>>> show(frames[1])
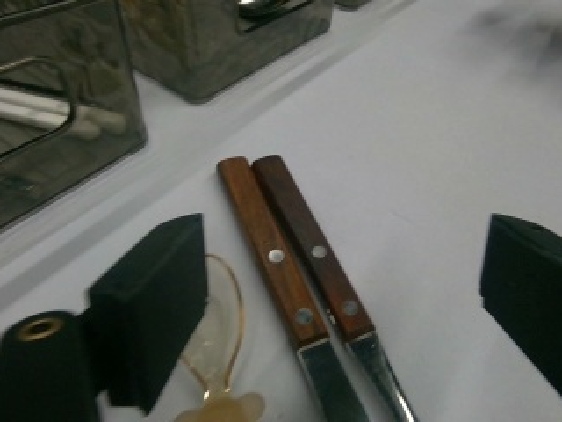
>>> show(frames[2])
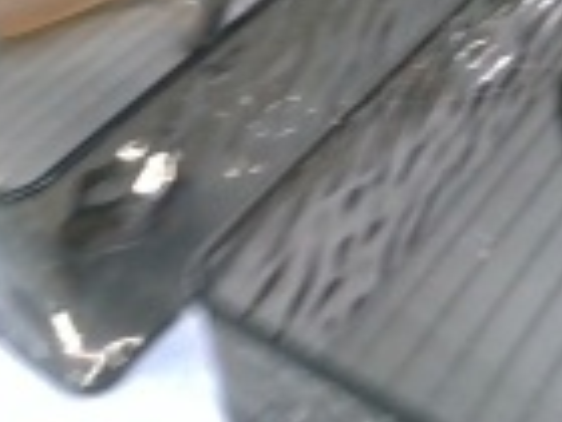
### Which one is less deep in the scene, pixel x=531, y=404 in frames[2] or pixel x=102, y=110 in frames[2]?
Pixel x=531, y=404 in frames[2].

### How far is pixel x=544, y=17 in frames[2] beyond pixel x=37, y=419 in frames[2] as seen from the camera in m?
Roughly 0.045 meters.

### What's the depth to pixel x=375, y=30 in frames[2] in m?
Roughly 0.261 meters.

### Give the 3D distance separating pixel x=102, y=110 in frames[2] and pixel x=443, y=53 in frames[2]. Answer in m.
Roughly 0.131 meters.

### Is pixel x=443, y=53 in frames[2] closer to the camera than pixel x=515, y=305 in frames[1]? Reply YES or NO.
NO.

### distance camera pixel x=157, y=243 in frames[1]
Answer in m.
Roughly 0.084 meters.

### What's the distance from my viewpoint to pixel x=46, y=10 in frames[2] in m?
Roughly 0.320 meters.

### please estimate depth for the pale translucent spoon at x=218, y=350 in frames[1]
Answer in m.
Roughly 0.140 meters.

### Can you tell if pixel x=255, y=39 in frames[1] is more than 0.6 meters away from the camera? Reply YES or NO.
NO.

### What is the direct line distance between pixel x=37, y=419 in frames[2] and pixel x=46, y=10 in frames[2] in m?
Roughly 0.166 meters.

